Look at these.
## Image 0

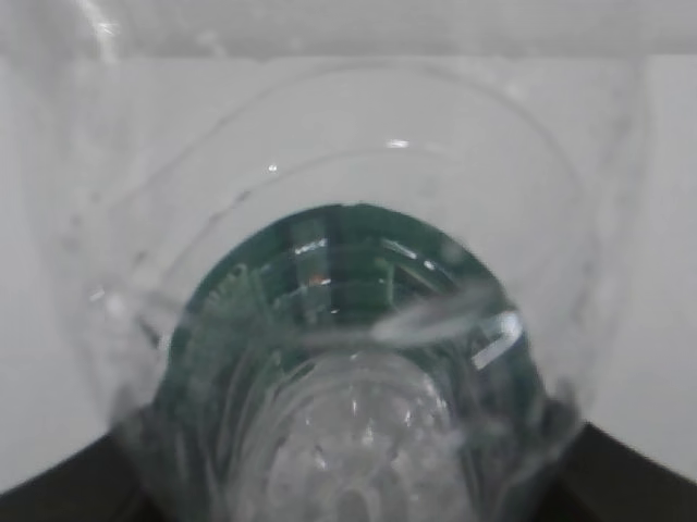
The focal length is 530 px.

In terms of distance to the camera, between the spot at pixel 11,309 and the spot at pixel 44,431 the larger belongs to the spot at pixel 11,309.
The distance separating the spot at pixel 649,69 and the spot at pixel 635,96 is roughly thirty-one millimetres.
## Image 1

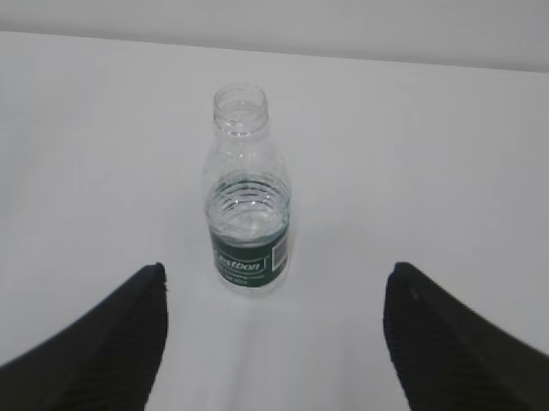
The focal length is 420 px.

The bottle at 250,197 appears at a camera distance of two hundred sixty-three millimetres.
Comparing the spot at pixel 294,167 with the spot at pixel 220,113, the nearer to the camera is the spot at pixel 220,113.
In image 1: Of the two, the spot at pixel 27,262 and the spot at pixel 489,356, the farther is the spot at pixel 27,262.
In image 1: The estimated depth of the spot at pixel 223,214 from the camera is two hundred sixty-seven millimetres.
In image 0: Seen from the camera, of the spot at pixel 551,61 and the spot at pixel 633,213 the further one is the spot at pixel 551,61.
